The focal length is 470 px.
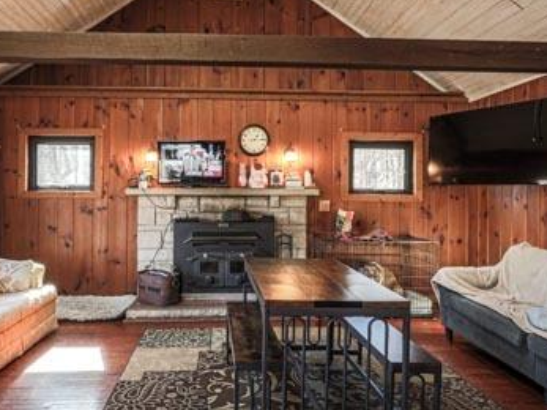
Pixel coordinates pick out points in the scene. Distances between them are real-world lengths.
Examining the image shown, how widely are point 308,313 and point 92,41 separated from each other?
239 cm

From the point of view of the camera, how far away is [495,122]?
4744mm

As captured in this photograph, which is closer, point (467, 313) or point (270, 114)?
point (467, 313)

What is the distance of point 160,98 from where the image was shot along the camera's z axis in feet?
18.3

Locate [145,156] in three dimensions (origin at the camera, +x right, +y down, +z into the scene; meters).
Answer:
(-1.55, -0.58, 5.61)

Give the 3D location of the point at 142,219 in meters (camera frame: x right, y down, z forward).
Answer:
(-1.56, 0.17, 5.52)

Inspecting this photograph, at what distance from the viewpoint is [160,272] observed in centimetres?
522

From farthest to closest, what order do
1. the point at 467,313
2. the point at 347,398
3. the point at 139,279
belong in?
the point at 139,279
the point at 467,313
the point at 347,398

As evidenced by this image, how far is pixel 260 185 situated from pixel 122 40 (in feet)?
8.99

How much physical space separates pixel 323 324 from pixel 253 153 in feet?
7.16

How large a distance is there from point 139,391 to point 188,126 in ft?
11.0

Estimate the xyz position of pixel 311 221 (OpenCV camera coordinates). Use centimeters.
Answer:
(45, 20, 590)

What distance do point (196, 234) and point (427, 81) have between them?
3.36 m

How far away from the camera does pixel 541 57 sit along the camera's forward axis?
143 inches

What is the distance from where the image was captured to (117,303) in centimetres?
522

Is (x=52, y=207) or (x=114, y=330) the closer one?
(x=114, y=330)

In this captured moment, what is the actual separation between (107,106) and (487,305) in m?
4.49

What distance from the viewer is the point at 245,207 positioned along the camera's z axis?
5.68m

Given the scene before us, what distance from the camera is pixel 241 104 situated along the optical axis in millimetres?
5722

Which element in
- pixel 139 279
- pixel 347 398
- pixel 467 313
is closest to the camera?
pixel 347 398

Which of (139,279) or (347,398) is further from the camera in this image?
(139,279)

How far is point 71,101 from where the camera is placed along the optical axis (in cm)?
551

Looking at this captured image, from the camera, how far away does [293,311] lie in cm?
238
